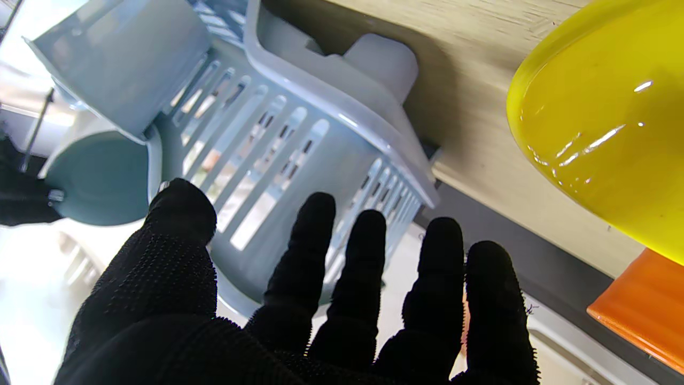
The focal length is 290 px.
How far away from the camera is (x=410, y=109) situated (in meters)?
0.296

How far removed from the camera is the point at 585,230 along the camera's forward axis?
30.5 cm

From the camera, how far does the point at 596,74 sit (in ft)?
0.252

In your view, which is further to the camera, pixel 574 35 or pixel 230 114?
pixel 230 114

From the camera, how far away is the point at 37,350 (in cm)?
84.8

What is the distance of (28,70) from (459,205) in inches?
125.86

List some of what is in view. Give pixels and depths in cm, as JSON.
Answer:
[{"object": "rack", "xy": [300, 134], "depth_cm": 19.6}, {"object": "yellow plate", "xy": [604, 118], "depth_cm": 9.0}]

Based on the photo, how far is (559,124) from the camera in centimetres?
9.3

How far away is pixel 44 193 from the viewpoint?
0.384 m

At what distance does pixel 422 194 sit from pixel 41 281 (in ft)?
4.037

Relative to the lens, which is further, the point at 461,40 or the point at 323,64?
the point at 323,64

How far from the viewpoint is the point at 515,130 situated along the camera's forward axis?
100mm

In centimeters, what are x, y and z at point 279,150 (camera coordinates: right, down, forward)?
(-3.6, -3.2, 19.7)

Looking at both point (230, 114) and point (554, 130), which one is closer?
point (554, 130)

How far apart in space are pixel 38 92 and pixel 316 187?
10.879 ft

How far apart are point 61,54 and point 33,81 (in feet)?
10.273

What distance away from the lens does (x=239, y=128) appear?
216 millimetres

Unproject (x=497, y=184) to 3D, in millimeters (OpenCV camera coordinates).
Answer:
(198, -16, 350)
